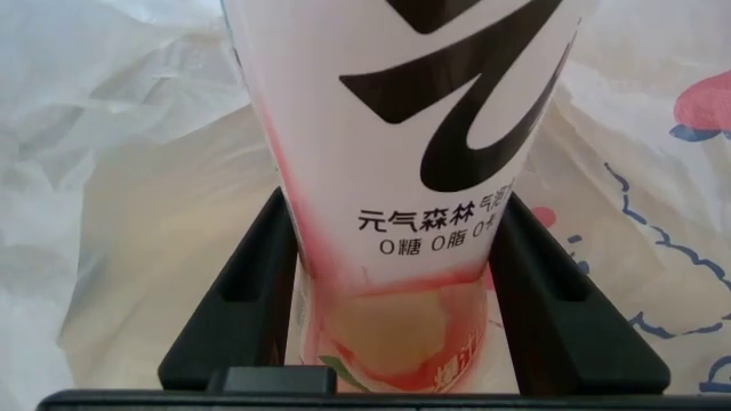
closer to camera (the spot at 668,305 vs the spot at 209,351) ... the spot at 209,351
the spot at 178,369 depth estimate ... 6.5 centimeters
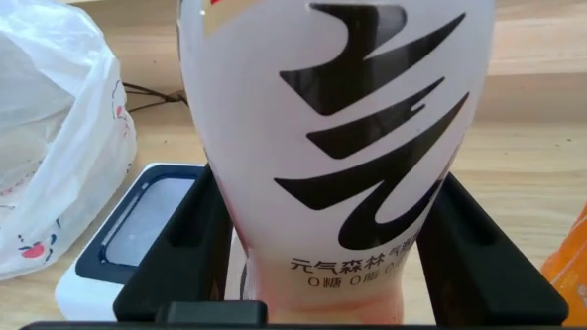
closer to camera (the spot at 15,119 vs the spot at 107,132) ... the spot at 107,132
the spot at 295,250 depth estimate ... 8.0 centimeters
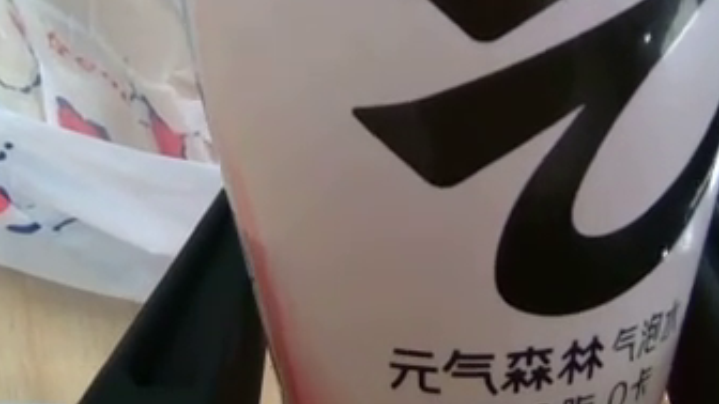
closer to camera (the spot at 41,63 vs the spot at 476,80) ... the spot at 476,80
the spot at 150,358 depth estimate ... 8.5 centimeters
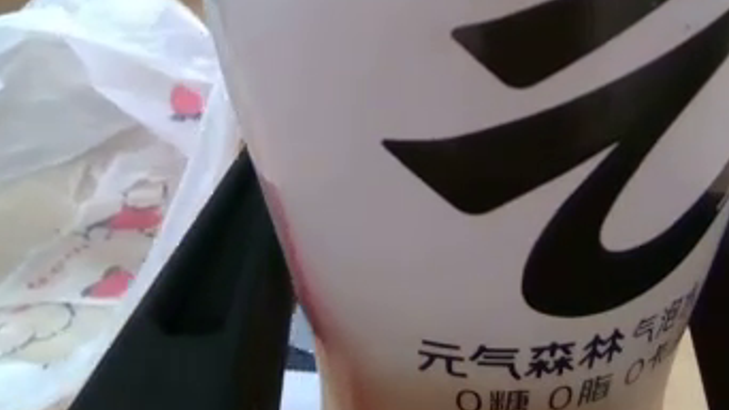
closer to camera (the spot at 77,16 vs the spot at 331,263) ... the spot at 331,263
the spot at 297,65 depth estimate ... 6.5 centimeters
